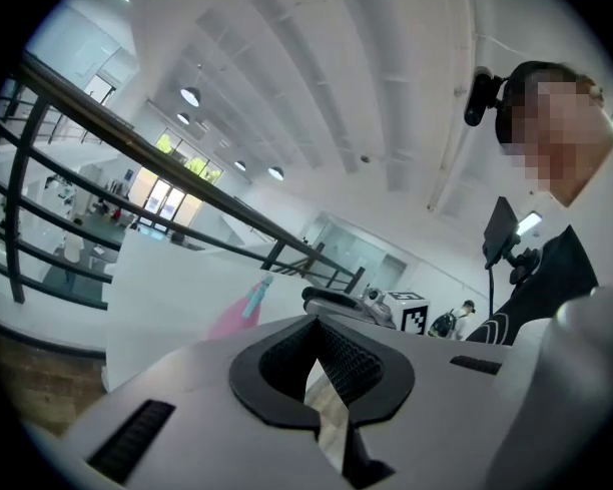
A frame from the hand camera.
Range to pixel (238,293)?
=> The depth is 1.9 feet.
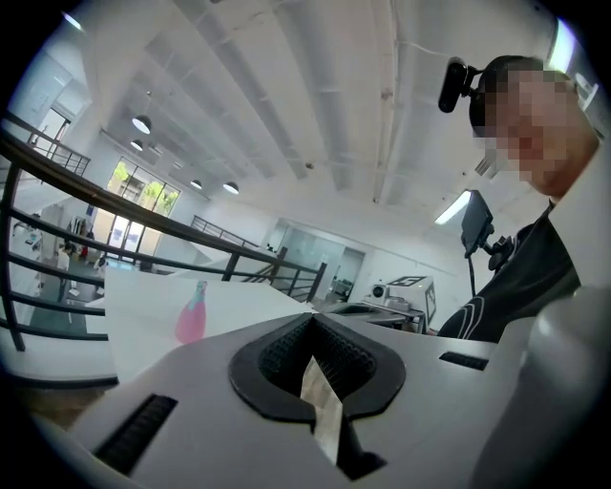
Range to pixel (194,201)?
=> The depth is 21.3 feet.
